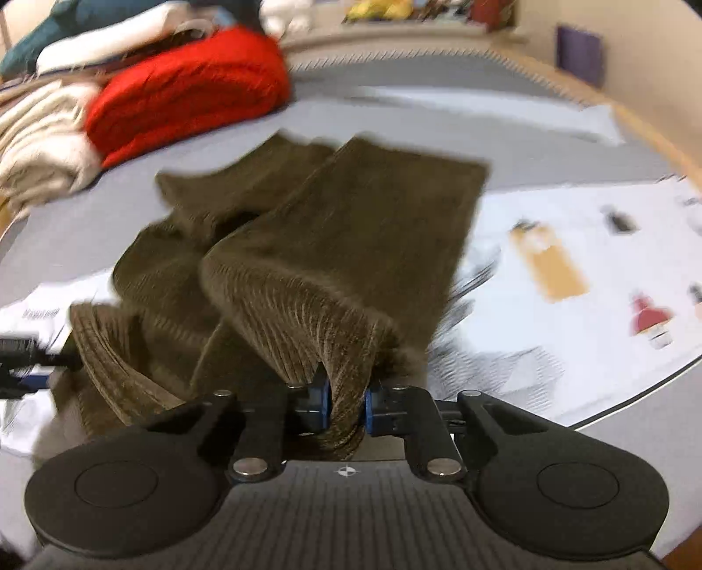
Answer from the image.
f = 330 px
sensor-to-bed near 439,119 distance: 57.1 cm
